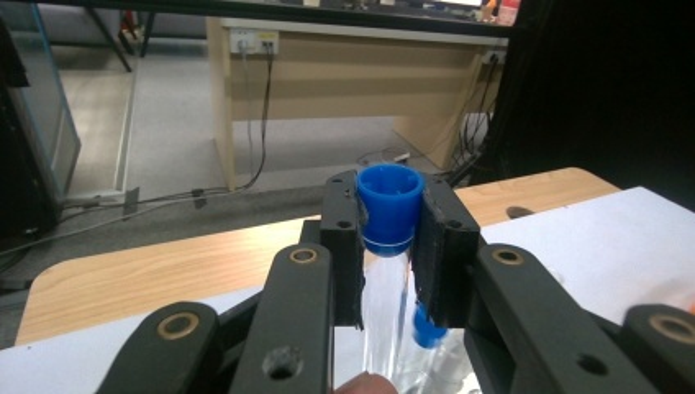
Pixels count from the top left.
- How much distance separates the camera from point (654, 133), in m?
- 1.076 metres
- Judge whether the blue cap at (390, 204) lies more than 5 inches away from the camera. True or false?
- false
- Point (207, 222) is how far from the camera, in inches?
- 55.5 inches
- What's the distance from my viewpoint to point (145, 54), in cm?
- 329.1 centimetres
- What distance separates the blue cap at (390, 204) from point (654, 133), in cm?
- 136.2 centimetres
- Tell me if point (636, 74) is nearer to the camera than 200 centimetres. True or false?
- true
